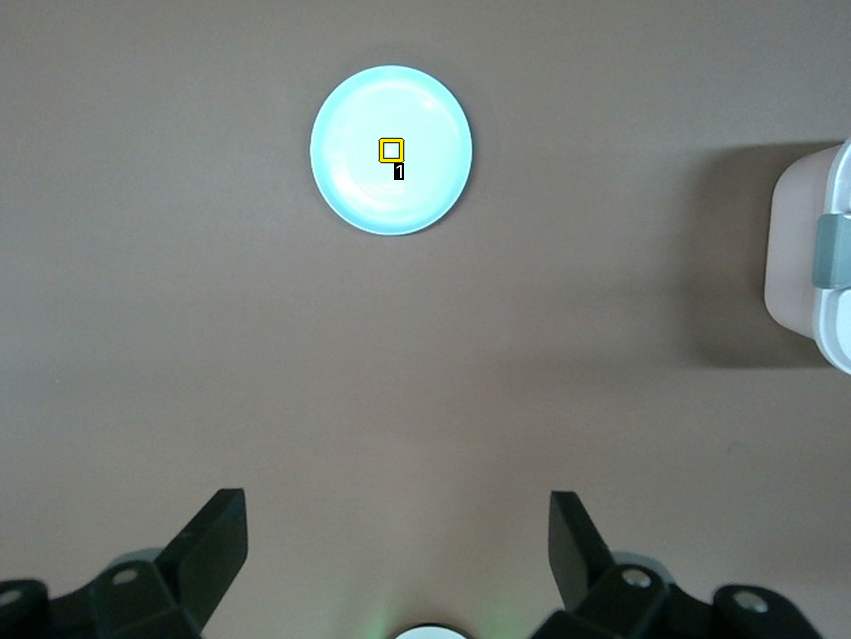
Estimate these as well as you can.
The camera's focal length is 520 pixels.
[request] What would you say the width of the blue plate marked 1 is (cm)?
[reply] 18.7 centimetres.
